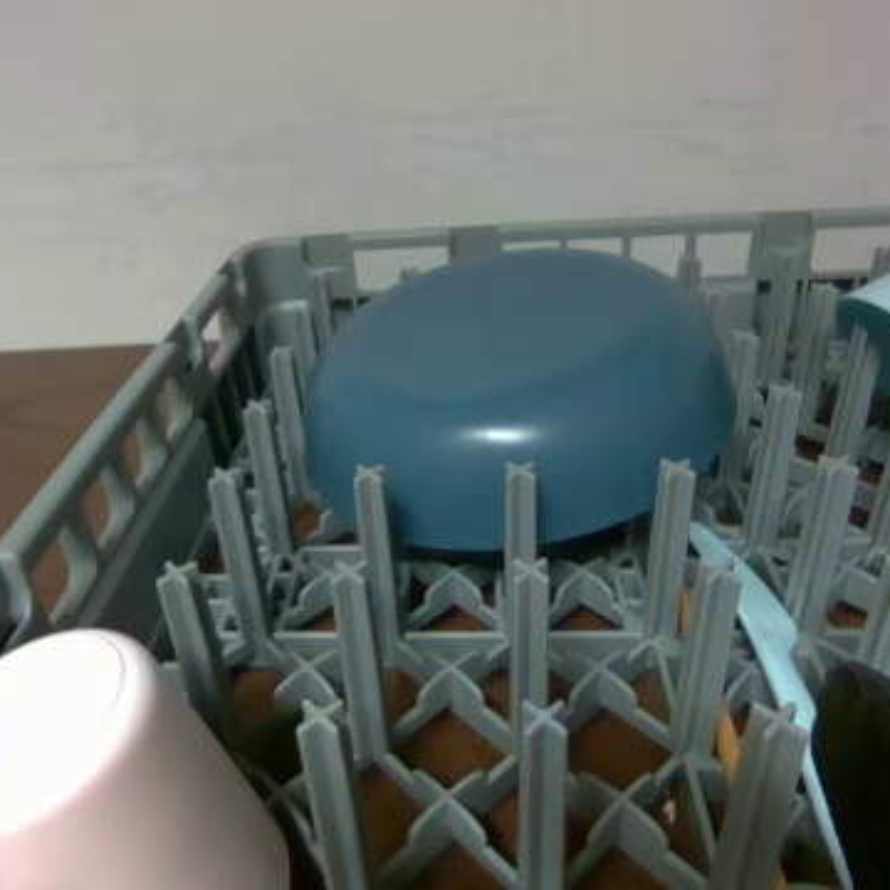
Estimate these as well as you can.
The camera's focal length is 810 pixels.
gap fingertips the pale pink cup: 10.7 cm
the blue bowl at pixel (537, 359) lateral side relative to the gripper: Right
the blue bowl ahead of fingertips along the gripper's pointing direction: 23.0 cm
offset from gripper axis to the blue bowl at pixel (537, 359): Right by 5.0 cm, down by 3.1 cm
